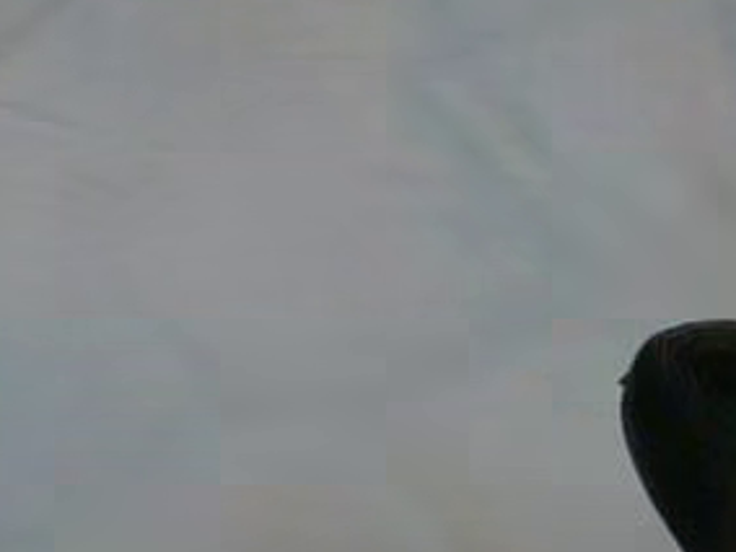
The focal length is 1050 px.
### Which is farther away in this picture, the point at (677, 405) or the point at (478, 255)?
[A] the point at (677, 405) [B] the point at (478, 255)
B

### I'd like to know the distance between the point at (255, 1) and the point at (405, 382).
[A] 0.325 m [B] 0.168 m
B

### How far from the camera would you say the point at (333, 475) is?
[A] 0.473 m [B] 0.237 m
B

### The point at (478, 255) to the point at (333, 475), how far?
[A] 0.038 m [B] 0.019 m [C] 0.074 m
C

